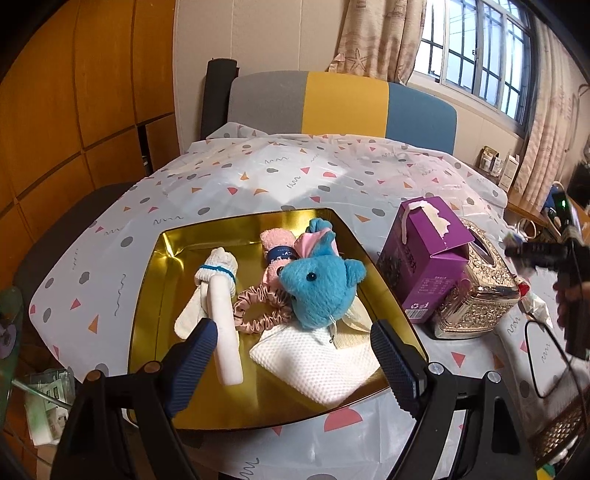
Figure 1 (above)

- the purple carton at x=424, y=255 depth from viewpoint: 20.2 cm
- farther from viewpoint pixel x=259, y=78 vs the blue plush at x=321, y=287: pixel x=259, y=78
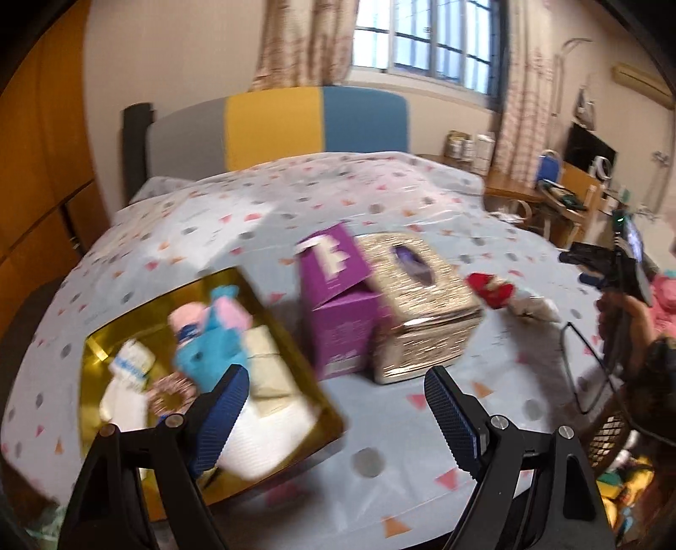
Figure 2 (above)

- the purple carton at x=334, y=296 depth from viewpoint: 22.1 cm
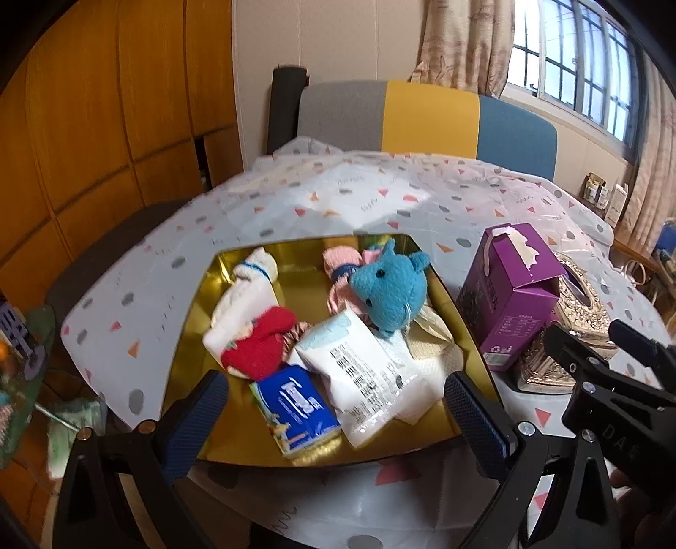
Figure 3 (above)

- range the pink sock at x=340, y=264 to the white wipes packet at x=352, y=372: 15.6 cm
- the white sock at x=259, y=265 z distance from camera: 30.9 cm
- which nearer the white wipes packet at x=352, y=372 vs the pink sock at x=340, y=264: the white wipes packet
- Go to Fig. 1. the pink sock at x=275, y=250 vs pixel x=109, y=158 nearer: the pink sock at x=275, y=250
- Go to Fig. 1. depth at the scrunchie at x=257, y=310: 27.0 cm
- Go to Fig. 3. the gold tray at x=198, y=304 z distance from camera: 27.7 cm
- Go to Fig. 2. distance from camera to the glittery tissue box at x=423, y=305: 24.3 cm
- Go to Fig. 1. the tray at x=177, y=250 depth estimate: 34.3 cm
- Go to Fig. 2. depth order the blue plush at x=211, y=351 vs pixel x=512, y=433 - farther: the blue plush at x=211, y=351
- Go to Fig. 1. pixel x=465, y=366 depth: 21.3 cm
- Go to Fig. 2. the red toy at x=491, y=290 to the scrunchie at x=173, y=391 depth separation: 17.1 cm
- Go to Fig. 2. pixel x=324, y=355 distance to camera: 25.8 cm
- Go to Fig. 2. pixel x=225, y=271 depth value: 35.7 cm
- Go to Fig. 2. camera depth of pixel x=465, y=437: 6.8 cm
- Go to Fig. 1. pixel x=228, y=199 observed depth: 47.7 cm
